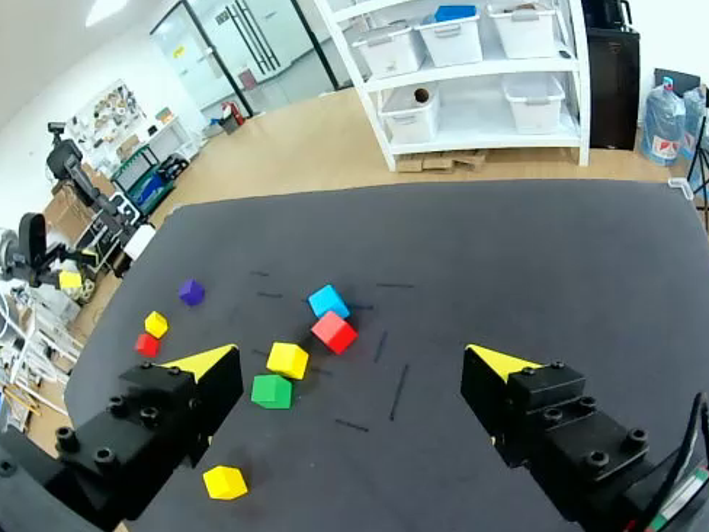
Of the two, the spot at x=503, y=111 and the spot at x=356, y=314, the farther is the spot at x=503, y=111.
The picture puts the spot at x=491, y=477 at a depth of 7 inches.
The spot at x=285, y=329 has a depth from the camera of 15 inches.
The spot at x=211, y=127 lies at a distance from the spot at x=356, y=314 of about 194 inches.
